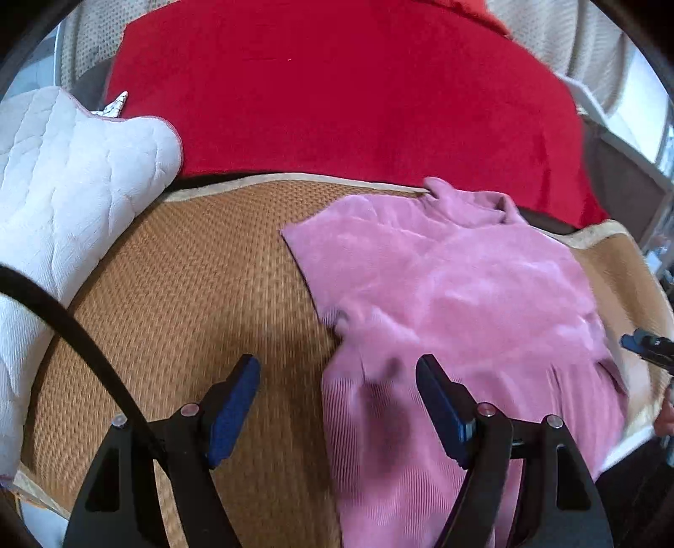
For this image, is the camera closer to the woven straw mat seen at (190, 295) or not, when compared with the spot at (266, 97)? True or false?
true
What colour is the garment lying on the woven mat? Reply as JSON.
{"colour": "pink"}
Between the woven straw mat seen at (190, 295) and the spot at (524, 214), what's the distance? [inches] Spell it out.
twenty-five inches
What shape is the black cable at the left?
It is a long, thin curve.
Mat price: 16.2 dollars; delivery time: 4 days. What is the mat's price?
16.2 dollars
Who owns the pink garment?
Can't tell from the photo.
